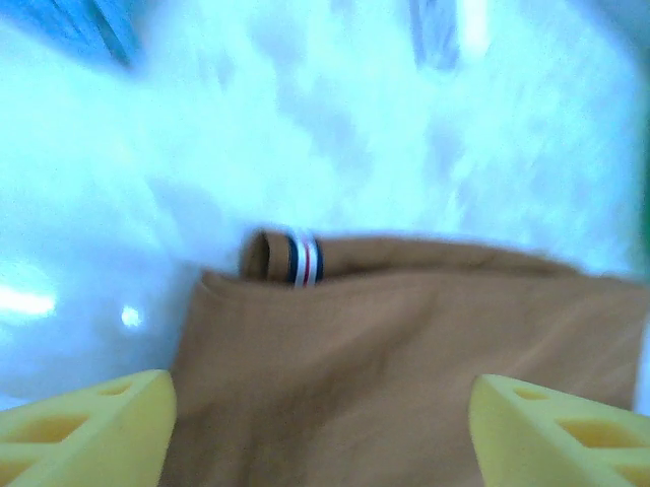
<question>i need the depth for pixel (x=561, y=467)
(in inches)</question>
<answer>2.4 in</answer>
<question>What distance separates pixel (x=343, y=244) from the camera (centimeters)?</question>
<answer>22.0 cm</answer>
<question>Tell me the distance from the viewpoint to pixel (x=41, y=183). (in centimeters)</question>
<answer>16.2 cm</answer>
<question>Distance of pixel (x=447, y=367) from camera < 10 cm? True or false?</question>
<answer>False</answer>
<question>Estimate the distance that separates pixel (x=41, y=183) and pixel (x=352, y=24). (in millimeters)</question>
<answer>195 mm</answer>
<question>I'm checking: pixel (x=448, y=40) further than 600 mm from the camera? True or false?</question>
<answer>False</answer>
